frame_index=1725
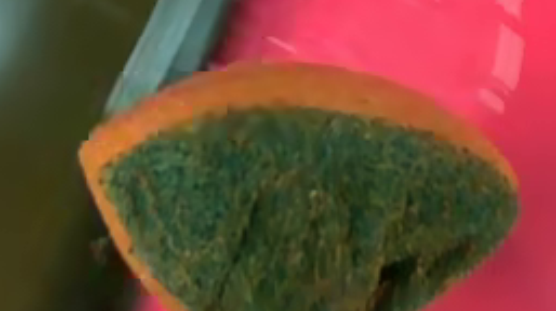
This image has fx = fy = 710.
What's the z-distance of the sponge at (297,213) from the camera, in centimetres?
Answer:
8.5cm
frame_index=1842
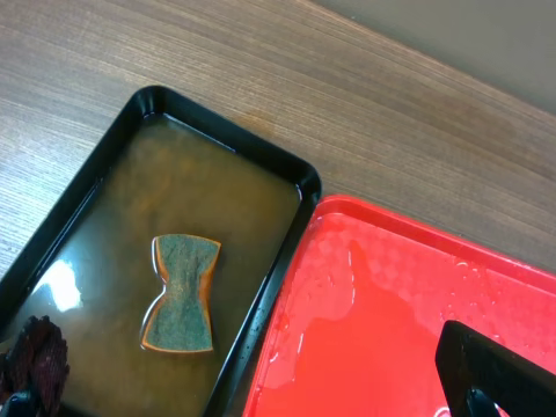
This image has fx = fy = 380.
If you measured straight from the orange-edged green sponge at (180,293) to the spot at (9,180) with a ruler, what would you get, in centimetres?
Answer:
18.1cm
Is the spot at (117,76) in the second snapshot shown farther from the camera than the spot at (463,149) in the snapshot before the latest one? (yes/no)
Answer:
Yes
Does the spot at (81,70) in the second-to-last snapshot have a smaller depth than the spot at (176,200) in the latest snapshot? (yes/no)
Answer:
Yes
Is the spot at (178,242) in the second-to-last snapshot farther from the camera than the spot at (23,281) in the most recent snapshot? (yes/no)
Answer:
No
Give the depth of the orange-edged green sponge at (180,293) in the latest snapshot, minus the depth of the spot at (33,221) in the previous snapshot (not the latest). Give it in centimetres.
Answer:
11.2cm
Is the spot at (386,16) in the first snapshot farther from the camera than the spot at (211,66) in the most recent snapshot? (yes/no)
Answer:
No
